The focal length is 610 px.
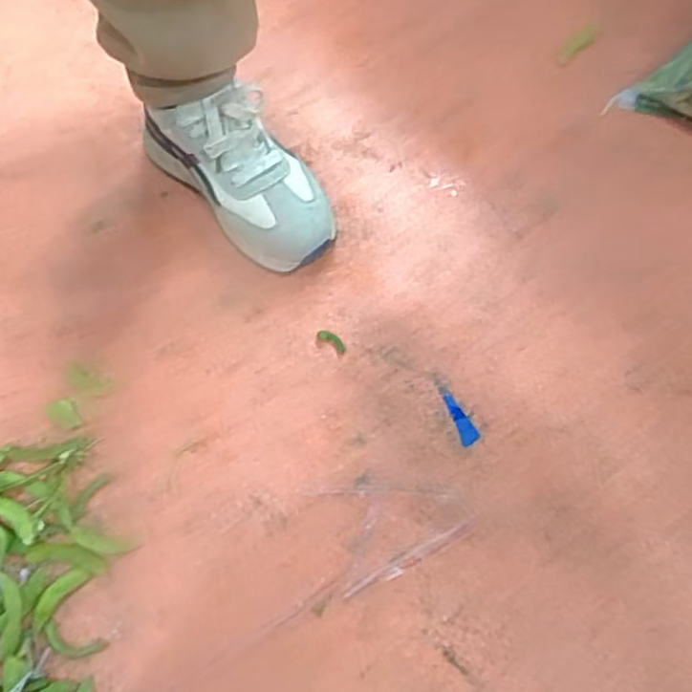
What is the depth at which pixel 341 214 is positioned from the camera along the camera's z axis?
597 mm

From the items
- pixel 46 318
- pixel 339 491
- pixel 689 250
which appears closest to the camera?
pixel 339 491

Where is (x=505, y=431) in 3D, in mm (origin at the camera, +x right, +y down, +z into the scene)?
(127, 68, 490)

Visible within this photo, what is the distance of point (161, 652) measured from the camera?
16.45 inches

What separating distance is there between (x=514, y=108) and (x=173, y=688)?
0.628 m

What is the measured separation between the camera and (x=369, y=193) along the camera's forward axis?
24.04 inches

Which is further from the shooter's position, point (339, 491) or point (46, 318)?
point (46, 318)

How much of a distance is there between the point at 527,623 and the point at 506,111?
0.511 meters

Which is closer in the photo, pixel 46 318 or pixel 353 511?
pixel 353 511

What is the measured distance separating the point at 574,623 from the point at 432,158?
0.442 metres

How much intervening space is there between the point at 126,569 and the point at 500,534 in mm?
273

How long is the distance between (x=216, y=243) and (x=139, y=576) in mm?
299

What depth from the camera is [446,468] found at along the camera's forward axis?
1.554ft

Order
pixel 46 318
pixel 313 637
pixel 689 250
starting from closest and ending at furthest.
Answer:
1. pixel 313 637
2. pixel 46 318
3. pixel 689 250

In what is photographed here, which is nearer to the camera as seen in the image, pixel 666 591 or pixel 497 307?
pixel 666 591

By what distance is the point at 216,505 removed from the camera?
466 mm

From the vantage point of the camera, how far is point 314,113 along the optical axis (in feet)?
2.186

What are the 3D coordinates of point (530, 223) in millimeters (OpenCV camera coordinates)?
(178, -118, 589)

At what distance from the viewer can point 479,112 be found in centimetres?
66.6

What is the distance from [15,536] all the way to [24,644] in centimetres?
7.5

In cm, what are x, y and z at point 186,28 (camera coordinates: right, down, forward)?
(-11.2, -22.4, 43.2)

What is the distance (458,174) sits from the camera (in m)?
0.619

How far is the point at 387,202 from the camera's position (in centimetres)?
60.7
